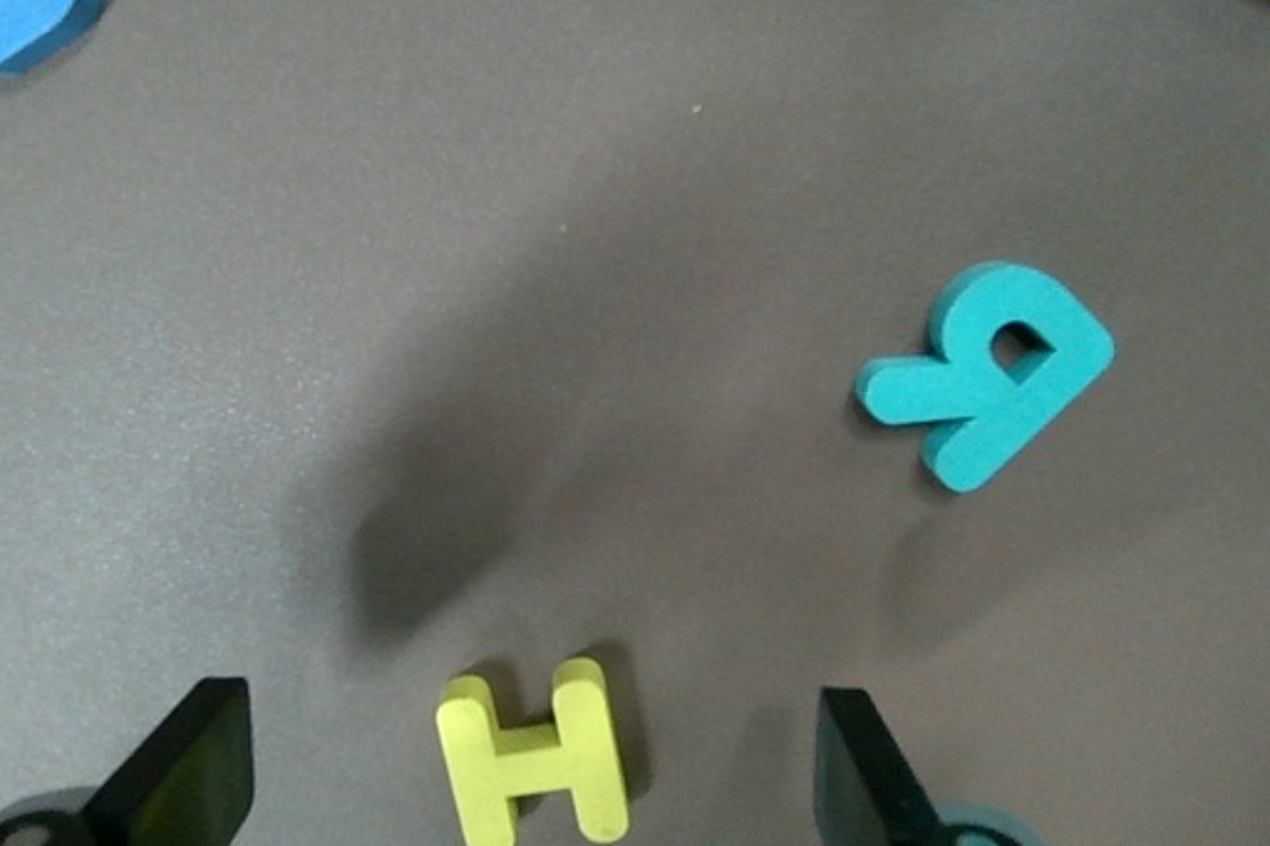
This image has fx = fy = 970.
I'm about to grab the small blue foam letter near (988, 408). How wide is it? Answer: 2.9 cm
